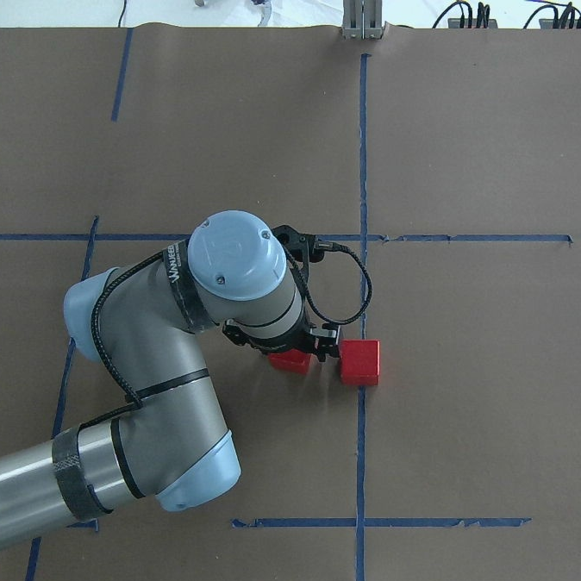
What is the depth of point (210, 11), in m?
1.19
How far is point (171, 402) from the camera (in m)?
0.52
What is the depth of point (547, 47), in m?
1.03
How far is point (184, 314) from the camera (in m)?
0.53
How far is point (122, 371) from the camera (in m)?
0.52
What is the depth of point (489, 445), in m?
0.79
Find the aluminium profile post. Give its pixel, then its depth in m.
(362, 20), 0.992 m
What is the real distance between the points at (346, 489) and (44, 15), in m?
1.10
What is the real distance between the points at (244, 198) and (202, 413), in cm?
47.6
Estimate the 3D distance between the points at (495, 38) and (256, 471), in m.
0.81
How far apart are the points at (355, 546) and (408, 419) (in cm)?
17.1
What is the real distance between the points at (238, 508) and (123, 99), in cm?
67.5
